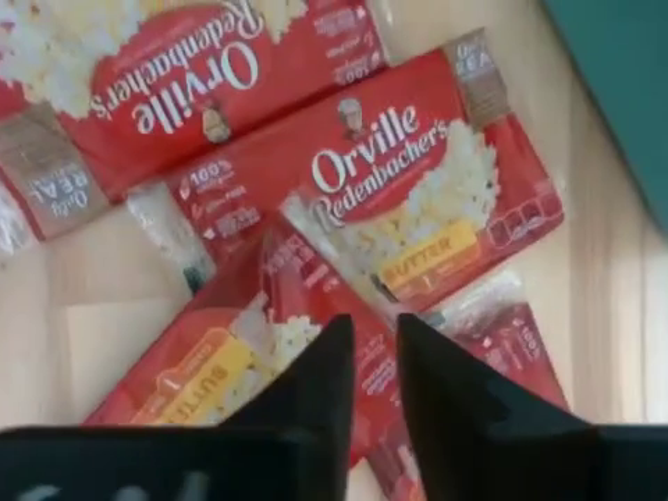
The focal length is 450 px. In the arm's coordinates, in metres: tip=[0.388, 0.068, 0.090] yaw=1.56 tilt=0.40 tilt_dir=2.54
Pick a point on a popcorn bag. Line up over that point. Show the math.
Popcorn bag: at (405, 160)
Going straight down, the gripper lands at: (322, 294)
Gap right in the picture ≈ 0.038 m
Gap up in the picture ≈ 0.055 m
Picture right, in the arm's axes = (cos(yaw), sin(yaw)) = (cos(1.56), sin(1.56)) = (0.011, 1.000)
Picture up, in the arm's axes = (-sin(yaw), cos(yaw)) = (-1.000, 0.011)
Move = gap right × picture right + gap up × picture up = 0.038 × (0.011, 1.000) + 0.055 × (-1.000, 0.011) = (-0.055, 0.039) m
Goal = tip + move = (0.388, 0.068) + (-0.055, 0.039) = (0.333, 0.107) m
Length of the move = √((-0.055)² + 0.039²) = 0.067 m
Lined up to begin with (within 0.02 m)? 0.067 ≥ 0.02, so no
